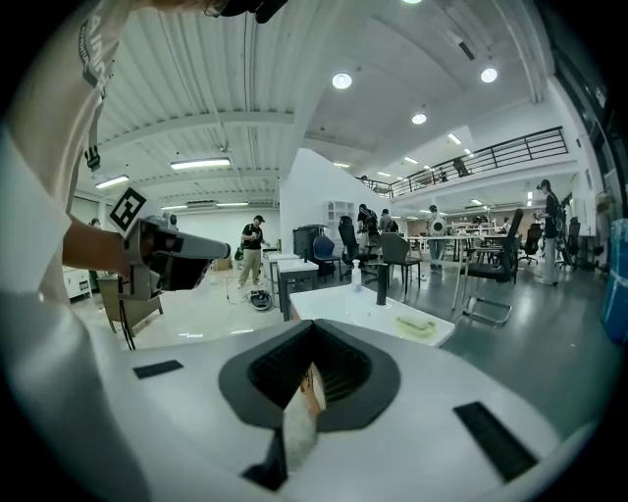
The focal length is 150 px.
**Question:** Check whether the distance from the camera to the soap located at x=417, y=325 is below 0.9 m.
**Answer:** yes

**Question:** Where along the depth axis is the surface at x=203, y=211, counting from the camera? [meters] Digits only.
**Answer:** 4.67

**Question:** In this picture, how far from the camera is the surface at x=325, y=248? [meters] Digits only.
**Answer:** 2.84

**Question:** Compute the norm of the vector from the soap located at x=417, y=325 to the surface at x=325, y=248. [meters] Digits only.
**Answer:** 2.47

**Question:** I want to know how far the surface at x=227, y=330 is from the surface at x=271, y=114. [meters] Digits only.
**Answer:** 2.99

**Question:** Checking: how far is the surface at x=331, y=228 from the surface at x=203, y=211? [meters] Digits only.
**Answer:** 4.68

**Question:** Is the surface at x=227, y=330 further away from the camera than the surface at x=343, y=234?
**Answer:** no

